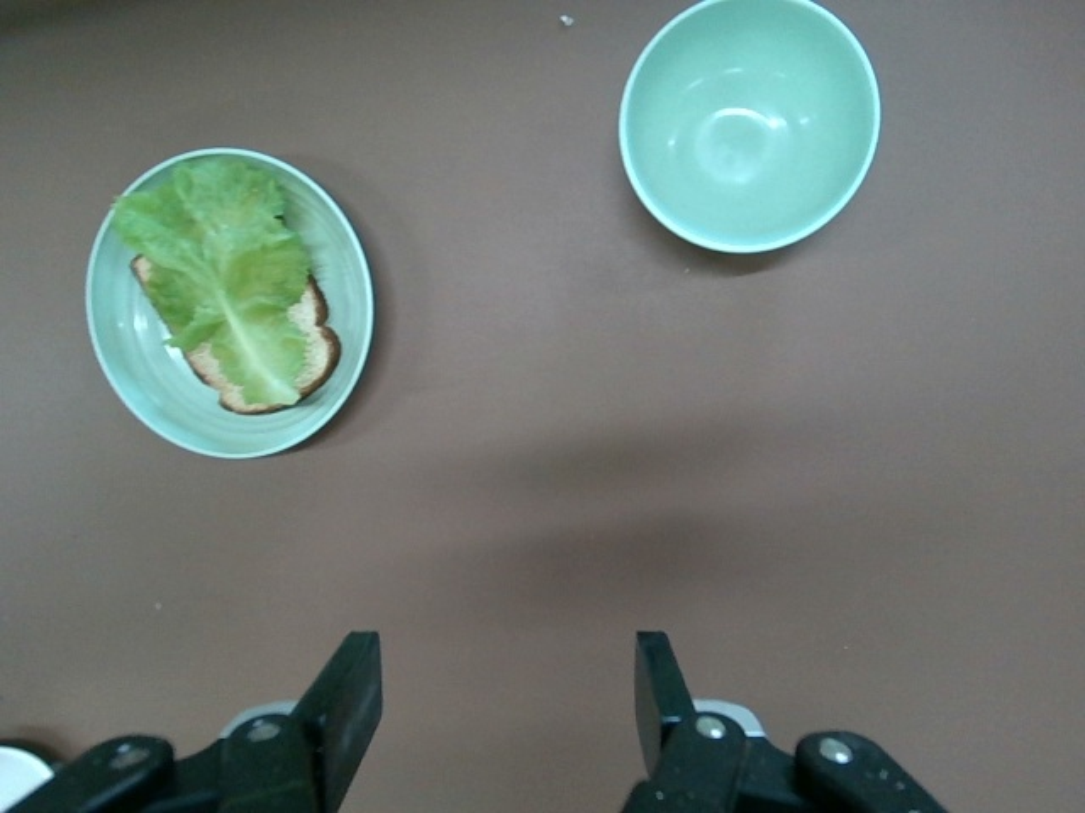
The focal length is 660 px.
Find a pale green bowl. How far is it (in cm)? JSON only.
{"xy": [748, 121], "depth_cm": 38.4}
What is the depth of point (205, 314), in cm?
41.8
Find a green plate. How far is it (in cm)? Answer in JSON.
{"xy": [346, 290], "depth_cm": 43.5}
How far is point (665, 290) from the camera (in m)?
0.415
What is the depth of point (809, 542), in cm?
41.9
